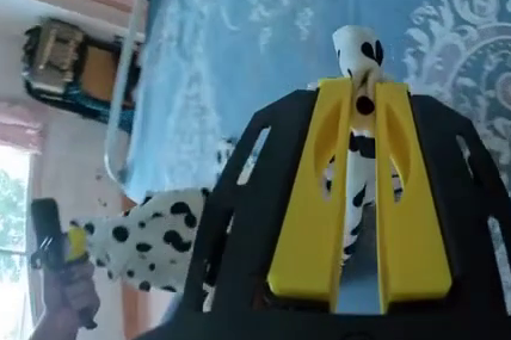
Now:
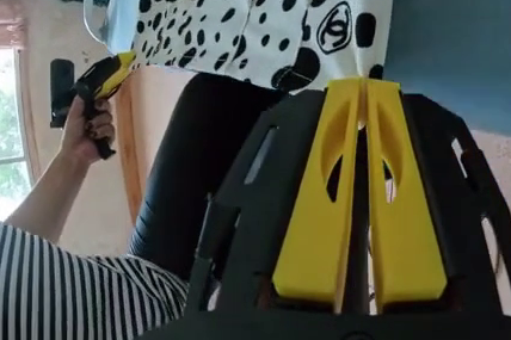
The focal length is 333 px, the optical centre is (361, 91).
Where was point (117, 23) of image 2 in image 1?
[135, 173]
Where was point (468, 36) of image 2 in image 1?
[369, 292]
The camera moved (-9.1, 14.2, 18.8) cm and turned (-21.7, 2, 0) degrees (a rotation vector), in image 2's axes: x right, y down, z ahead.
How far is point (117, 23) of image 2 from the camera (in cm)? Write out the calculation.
Same point in image 1: (135, 173)
Lens distortion: too large to triangulate
Depth ≈ 106.1 cm
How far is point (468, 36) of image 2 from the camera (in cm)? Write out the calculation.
Same point in image 1: (369, 292)
Lens distortion: too large to triangulate
Depth ≈ 26.3 cm
